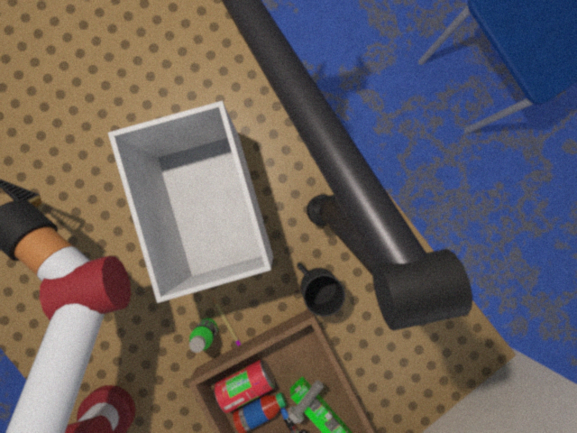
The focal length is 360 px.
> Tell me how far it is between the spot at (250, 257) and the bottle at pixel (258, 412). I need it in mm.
337 mm
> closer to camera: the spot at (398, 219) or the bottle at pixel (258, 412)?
the spot at (398, 219)
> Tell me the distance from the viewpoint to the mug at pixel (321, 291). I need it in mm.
826 mm
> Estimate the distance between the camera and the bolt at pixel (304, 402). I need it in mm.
761 mm
